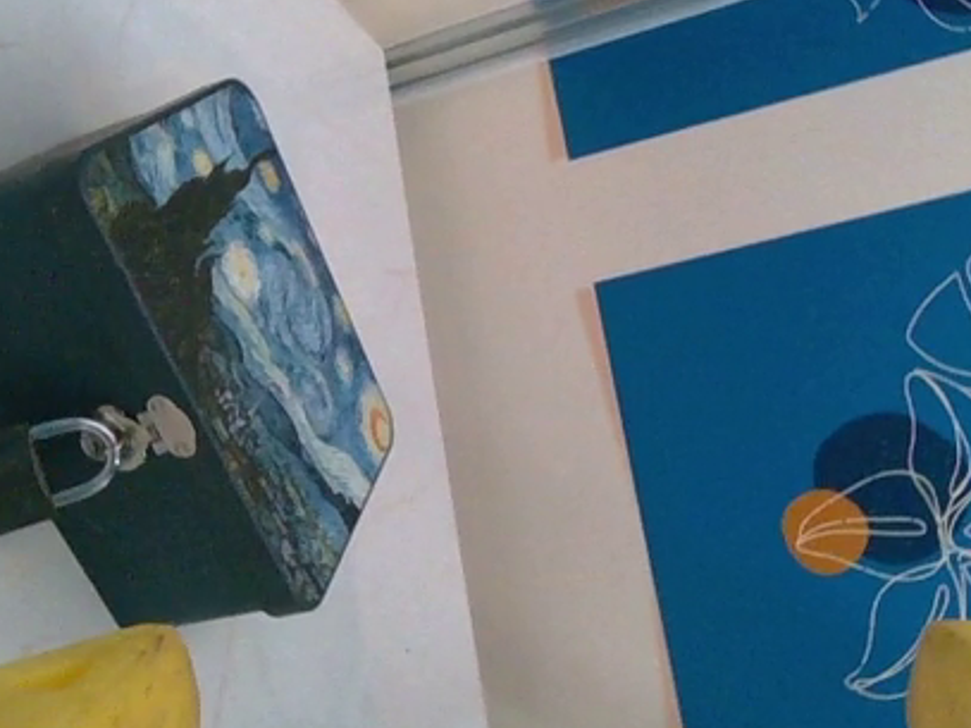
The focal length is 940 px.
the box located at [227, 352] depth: 0.32m
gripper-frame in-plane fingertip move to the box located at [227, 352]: left 0.11m, down 0.07m
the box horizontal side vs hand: left
